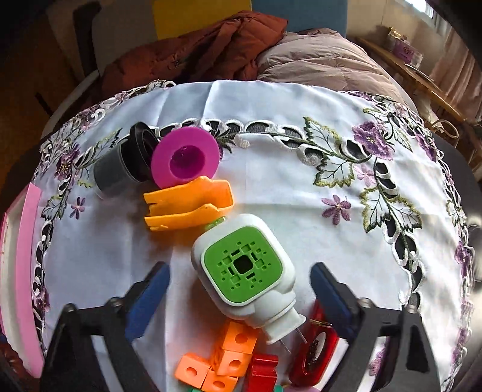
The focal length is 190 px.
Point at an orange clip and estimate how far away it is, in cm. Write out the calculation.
Pixel: (189, 207)
Opposite edges: (182, 184), (194, 227)
Apparent size = √((194 − 182)² + (227 − 184)²) = 45 px
Actual size ≈ 3.2 cm
Depth = focal length × actual size / apparent size = 190 × 3.2 / 45 = 13.5 cm
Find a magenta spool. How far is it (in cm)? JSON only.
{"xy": [185, 157], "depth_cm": 14.0}
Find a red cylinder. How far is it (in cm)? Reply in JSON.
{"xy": [313, 356], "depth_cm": 8.4}
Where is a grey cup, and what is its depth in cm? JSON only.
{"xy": [120, 169], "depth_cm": 12.2}
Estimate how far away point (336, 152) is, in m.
0.168
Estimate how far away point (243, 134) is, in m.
0.178
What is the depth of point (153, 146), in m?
0.133
